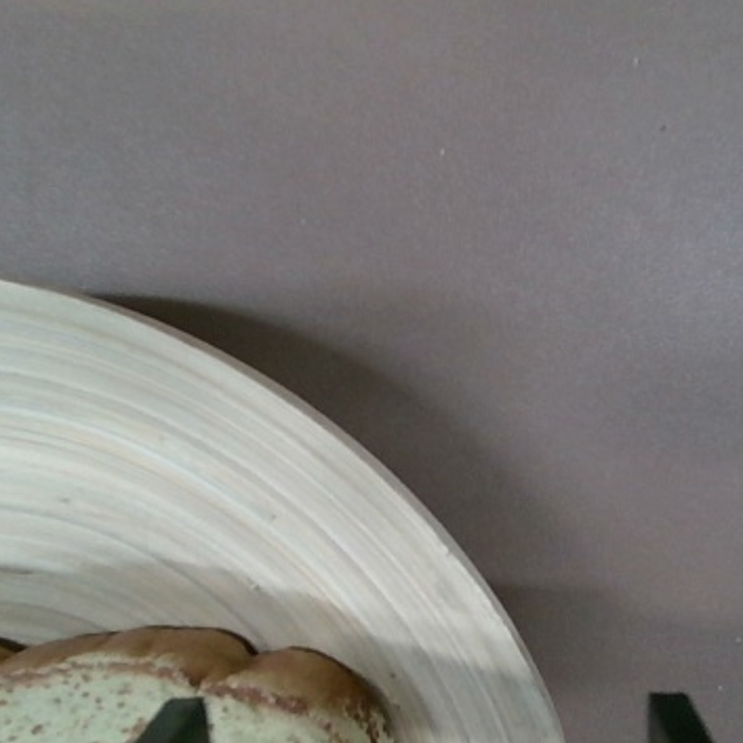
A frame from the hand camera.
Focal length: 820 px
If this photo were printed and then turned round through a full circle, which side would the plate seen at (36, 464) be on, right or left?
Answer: left
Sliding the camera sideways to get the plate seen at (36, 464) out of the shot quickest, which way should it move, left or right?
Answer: right
